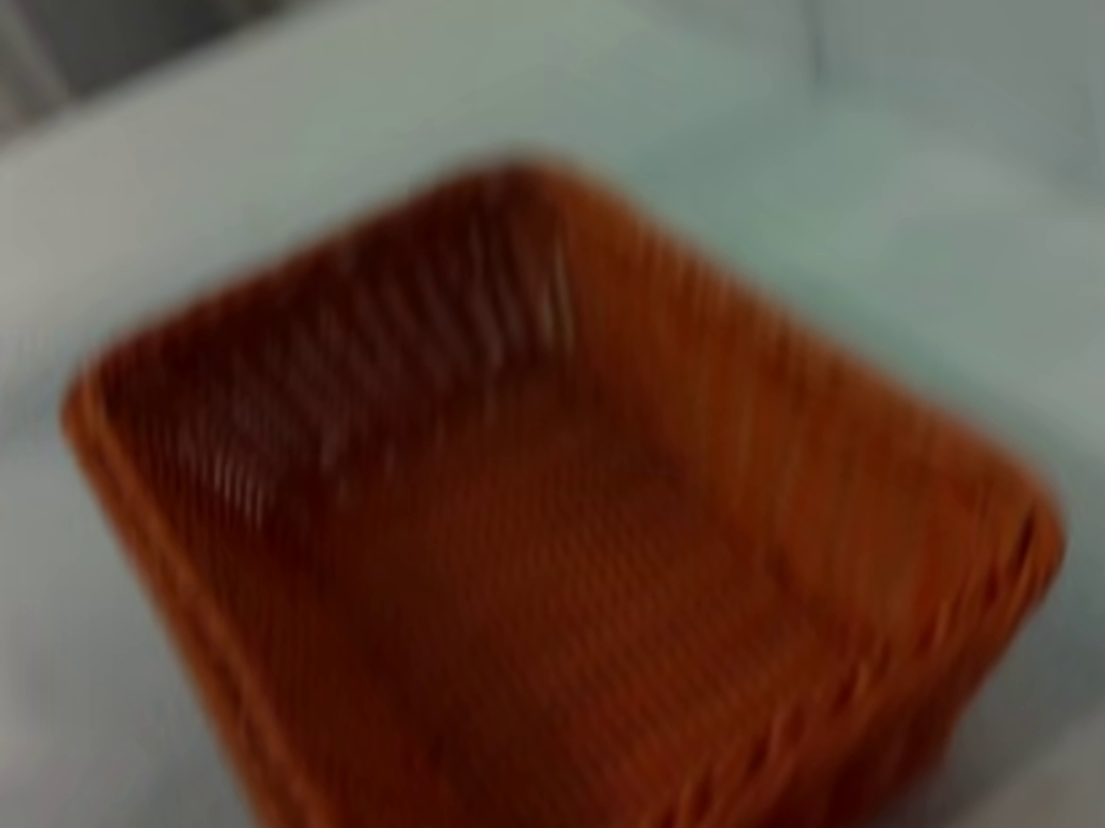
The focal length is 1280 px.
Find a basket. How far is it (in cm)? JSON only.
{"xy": [574, 591], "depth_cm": 46.2}
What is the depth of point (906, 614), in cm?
40.5
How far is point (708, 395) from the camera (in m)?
0.47
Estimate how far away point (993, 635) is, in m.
0.34
